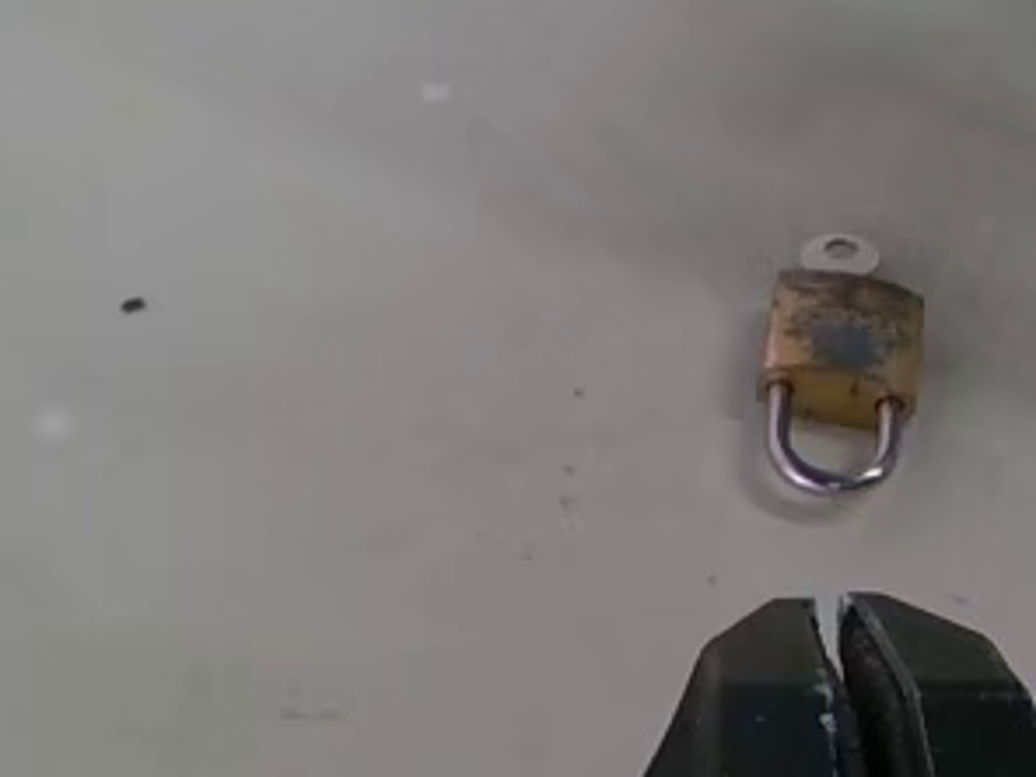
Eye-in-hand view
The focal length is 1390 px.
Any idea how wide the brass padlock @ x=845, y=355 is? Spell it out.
Two centimetres
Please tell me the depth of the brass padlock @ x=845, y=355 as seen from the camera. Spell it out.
Twenty centimetres
